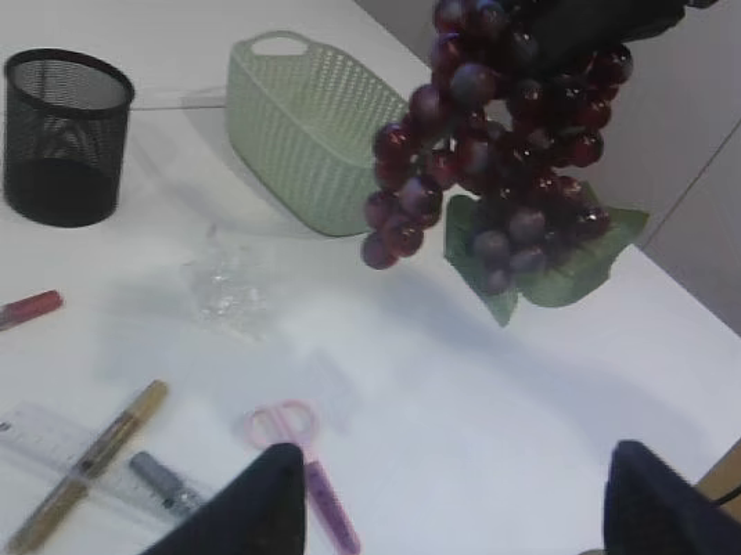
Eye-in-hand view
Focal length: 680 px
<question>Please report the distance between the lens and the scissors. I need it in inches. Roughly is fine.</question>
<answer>19 inches</answer>
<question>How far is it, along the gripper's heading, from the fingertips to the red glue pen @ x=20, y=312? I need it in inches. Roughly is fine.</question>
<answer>12 inches</answer>
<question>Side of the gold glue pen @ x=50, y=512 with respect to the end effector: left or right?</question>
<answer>left</answer>
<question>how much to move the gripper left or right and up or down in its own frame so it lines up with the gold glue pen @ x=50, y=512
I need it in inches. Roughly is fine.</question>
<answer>8 inches left, 6 inches down</answer>
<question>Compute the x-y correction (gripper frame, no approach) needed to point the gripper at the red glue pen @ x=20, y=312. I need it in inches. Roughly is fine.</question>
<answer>11 inches left, 4 inches down</answer>
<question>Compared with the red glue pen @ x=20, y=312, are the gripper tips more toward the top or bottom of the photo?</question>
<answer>bottom</answer>
